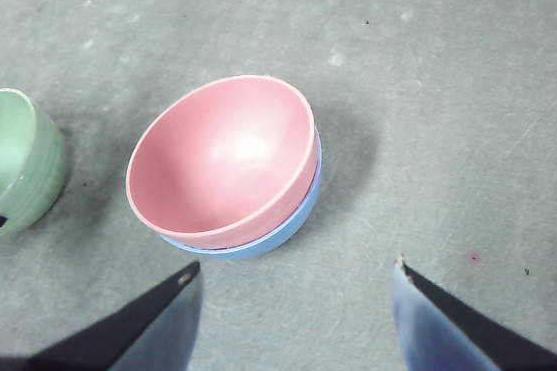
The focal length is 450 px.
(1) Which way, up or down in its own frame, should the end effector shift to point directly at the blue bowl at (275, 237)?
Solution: You'd move down.
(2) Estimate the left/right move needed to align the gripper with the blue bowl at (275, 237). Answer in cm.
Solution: From here, 1.5 cm to the left.
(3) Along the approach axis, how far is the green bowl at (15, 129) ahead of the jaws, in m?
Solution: It's 0.333 m.
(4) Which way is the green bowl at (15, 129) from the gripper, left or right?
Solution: Easy: left.
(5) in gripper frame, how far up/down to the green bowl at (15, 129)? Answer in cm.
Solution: Move the gripper 4.0 cm down.
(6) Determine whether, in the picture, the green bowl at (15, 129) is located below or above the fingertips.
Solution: In the picture, the green bowl at (15, 129) is above the fingertips.
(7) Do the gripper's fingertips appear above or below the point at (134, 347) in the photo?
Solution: In the photo, the gripper's fingertips are above the point at (134, 347).
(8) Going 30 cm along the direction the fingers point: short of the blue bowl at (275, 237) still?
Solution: No.
